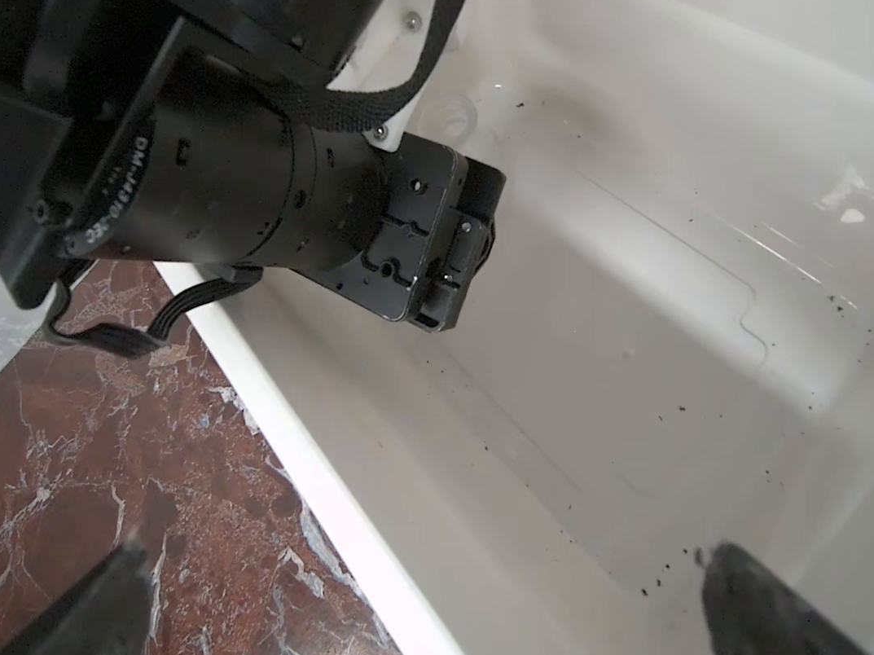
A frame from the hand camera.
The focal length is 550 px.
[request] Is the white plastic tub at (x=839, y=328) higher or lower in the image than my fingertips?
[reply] higher
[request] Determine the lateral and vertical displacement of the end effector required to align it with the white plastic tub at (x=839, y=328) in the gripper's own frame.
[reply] right by 21.1 cm and down by 6.7 cm
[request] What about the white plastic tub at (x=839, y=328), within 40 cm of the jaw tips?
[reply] yes
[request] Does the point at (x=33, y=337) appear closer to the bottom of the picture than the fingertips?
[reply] no
